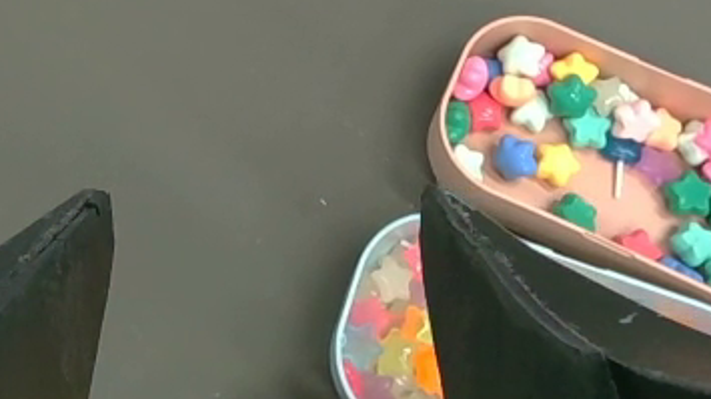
The pink tray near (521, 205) lies roughly 9.8 inches from the fingertips.
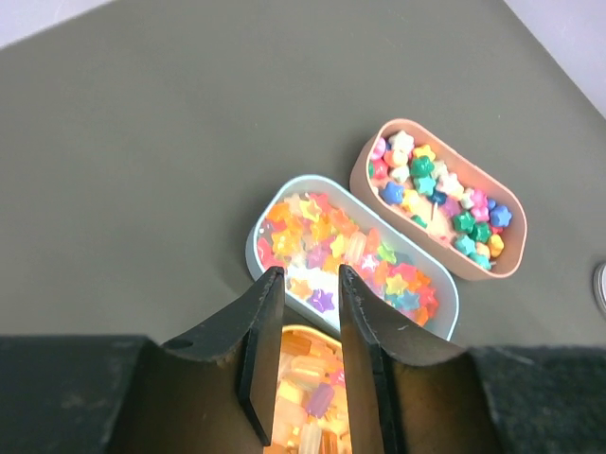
The pink tray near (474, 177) lies roughly 11.9 inches from the fingertips.
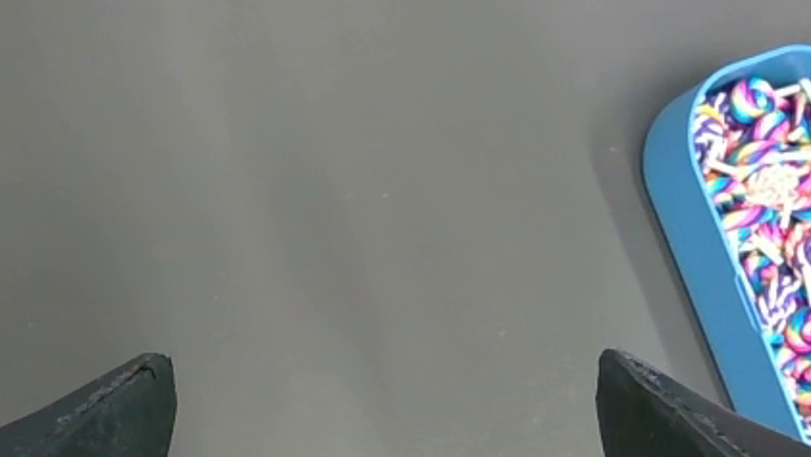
The blue tray near (707, 265) lies roughly 8.7 inches from the fingertips.
